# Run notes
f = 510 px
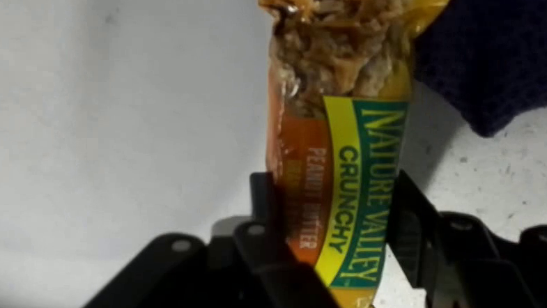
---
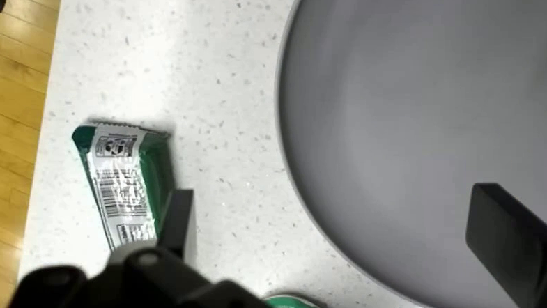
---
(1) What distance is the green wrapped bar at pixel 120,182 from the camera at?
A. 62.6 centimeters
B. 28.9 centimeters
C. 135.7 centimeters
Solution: B
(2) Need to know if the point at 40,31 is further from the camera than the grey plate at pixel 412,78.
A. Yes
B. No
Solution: A
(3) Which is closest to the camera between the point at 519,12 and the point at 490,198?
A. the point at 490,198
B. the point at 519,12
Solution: A
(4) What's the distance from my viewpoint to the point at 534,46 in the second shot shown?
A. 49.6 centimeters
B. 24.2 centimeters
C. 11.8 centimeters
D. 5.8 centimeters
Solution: B
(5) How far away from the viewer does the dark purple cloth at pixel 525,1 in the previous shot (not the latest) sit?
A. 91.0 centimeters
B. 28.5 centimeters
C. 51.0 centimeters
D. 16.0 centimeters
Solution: D
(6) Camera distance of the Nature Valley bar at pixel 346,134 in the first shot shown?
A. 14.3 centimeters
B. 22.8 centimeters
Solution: A
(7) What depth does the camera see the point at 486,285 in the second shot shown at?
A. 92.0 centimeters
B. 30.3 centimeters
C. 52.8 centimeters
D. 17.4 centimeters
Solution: B
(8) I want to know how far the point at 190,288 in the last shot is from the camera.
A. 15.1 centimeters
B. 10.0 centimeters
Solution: B
